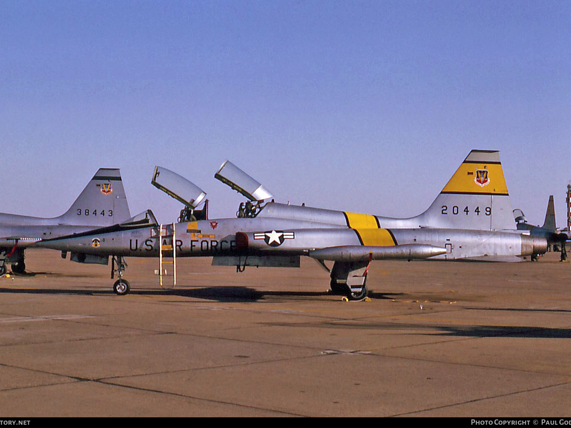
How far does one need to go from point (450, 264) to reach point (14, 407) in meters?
40.1

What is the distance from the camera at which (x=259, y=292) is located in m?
20.7

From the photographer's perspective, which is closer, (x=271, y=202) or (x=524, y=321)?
(x=524, y=321)

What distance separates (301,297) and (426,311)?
4.57 metres

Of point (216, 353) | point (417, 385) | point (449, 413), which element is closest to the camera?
point (449, 413)

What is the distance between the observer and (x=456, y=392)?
6894 millimetres

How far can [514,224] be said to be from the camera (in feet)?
65.6

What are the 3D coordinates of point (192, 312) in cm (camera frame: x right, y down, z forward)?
(-197, 208, 1436)

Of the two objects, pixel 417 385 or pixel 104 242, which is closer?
pixel 417 385

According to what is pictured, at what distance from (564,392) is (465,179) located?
13.6m

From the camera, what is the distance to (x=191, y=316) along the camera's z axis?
45.1 ft

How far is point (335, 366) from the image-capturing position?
8314 mm

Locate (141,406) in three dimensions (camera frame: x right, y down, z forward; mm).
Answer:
(-1312, 1751, 6200)

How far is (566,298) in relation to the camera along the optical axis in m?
19.0

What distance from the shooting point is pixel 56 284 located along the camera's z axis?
23.1 meters

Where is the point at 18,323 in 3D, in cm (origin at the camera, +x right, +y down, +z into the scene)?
(-477, 196, 1217)

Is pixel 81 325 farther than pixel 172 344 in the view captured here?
Yes

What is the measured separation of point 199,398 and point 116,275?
2497 centimetres

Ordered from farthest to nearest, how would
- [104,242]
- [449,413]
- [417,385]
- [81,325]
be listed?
[104,242]
[81,325]
[417,385]
[449,413]

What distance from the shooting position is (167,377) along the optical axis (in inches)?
298

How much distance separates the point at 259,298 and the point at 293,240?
1.92m

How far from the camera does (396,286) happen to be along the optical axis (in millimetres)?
23993

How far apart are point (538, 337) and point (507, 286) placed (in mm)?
13164
